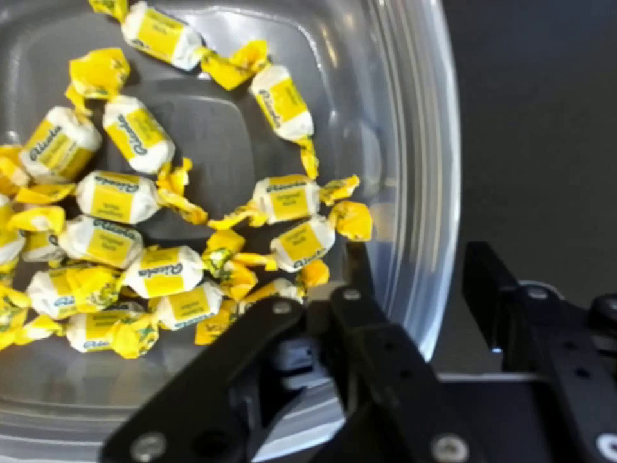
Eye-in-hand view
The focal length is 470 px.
the candy seen at column 166, row 274 measured length ... 2.8 centimeters
the candy seen at column 166, row 274 aperture needed ... 1.7 centimeters
depth reading for the candy seen at column 166, row 274 ... 16.9 centimeters
